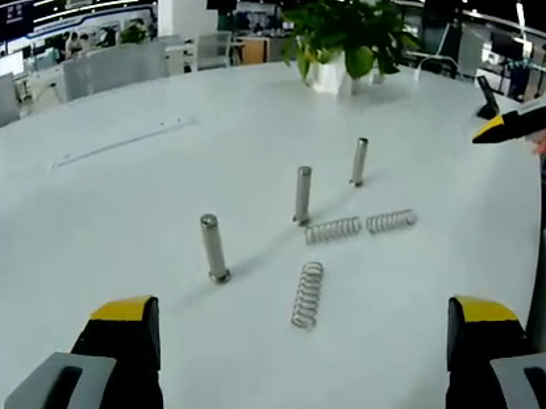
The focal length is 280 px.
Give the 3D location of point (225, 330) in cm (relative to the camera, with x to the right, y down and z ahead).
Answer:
(-3.3, 8.6, 17.4)

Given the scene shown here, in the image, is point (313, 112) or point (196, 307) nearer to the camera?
point (196, 307)

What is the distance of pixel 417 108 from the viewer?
64.7 centimetres

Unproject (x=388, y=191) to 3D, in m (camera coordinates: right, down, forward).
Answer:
(0.138, -0.014, 0.313)

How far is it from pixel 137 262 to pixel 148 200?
9.5 centimetres

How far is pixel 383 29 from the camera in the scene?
0.540 metres

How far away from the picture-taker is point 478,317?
0.076 metres

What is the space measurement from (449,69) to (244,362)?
213.6 cm

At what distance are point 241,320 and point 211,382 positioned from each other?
5.1 cm

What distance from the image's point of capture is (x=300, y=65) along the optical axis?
69.1cm

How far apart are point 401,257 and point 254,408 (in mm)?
173

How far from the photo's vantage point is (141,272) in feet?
0.692

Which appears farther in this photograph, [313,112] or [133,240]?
[313,112]

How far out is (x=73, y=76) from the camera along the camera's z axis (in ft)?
2.464

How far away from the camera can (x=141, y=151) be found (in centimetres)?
40.1

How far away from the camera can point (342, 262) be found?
22.4 centimetres

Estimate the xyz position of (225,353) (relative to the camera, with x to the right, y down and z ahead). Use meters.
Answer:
(-0.032, 0.096, 0.160)

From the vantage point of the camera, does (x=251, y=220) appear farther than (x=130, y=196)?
No

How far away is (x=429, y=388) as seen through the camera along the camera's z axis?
0.126m

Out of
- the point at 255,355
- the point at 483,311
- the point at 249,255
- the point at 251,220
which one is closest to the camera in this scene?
the point at 483,311

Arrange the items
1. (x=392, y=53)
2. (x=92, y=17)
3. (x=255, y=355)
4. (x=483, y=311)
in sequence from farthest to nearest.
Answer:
(x=92, y=17)
(x=392, y=53)
(x=255, y=355)
(x=483, y=311)

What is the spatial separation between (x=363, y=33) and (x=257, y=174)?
1.562 ft

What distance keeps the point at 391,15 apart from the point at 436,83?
753 millimetres
